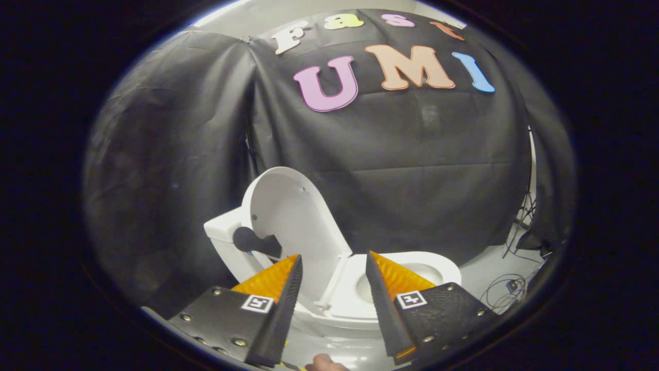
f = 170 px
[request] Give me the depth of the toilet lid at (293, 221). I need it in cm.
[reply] approx. 43.6 cm
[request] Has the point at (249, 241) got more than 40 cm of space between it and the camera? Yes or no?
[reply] no
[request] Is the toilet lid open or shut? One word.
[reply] Open
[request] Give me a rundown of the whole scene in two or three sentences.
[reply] A white toilet stands in front of black fabric hung as a backdrop, with colourful letters reading "Fast UMI" on it. Two black and orange gripper fingers with square printed markers reach in from the bottom of the view. Some cables lie on the pale floor at the right, and a bit of a person's hand shows at the bottom edge.
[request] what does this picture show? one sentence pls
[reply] A fisheye view of a gripper's two fingers pointed at a white toilet in front of a black cloth backdrop with colourful letters on it.
